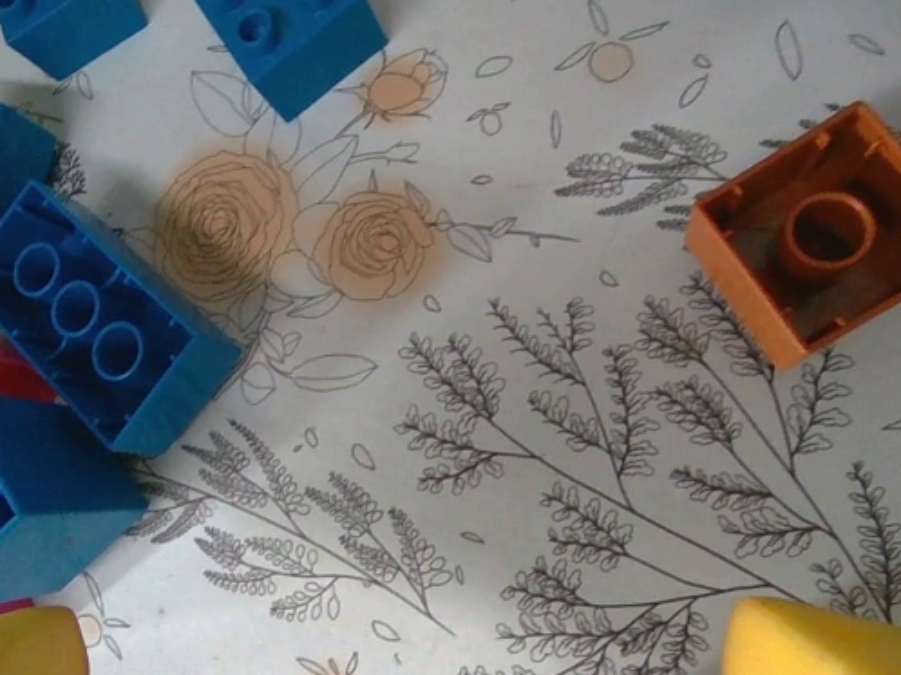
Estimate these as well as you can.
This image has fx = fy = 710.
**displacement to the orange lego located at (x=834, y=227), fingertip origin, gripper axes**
The fingertips need to go 3.0 in to the right, 1.7 in up and 2.0 in forward.

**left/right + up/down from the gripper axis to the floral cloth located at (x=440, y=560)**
To line the gripper up with the floral cloth located at (x=440, y=560) in its own frame, it should move 0.3 in to the right and 1.0 in down.

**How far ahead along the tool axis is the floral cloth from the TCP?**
Around 1.9 in to go.

